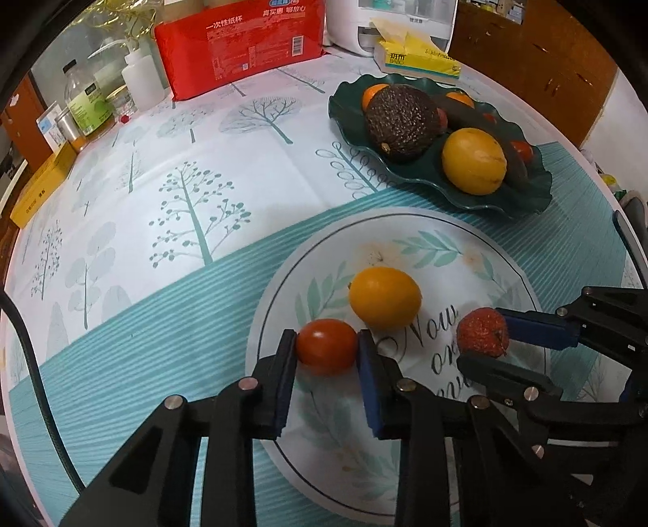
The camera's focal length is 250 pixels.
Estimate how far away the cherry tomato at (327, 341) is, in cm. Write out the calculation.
Physical size ≈ 2.6 cm
Edge pixels: (327, 318), (327, 376)
Size in the image = 376 - 318 = 58 px
Distance = focal length · physical size / size in the image = 250 · 2.6 / 58 = 11.2 cm
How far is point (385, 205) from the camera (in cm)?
16.7
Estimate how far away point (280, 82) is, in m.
0.27
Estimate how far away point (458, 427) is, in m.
0.06
